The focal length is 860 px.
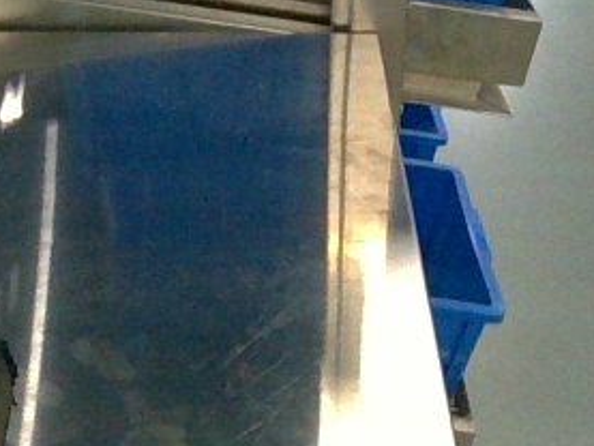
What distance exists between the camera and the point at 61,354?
40.2 centimetres

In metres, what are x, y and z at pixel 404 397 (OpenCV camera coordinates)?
(0.046, 0.076, 0.383)

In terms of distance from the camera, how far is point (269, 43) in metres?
0.724

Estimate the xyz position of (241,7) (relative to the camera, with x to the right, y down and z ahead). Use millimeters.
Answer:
(-51, -196, 772)

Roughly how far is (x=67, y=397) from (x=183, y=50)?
0.395 meters

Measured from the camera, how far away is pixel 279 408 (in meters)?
0.377

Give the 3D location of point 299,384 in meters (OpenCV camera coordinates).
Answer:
(0.001, 0.072, 0.389)

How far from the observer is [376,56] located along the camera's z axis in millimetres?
701

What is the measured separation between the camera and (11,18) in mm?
750

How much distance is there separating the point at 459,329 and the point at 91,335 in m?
0.780

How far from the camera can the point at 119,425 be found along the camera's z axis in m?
0.367

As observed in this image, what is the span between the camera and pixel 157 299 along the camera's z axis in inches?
17.23

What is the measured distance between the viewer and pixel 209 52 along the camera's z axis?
70.4 centimetres

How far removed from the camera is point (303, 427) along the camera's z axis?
0.368m

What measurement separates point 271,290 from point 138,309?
68mm
